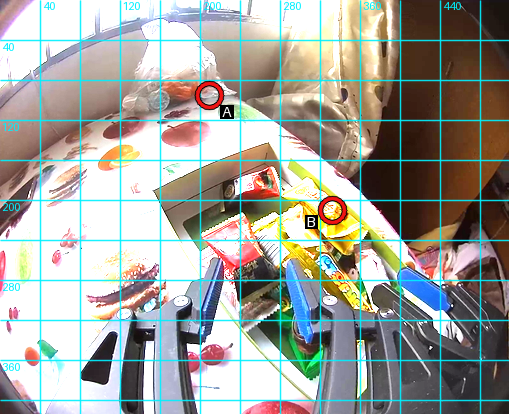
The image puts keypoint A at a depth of 13.4 inches.
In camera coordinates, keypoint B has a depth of 6.2 inches.
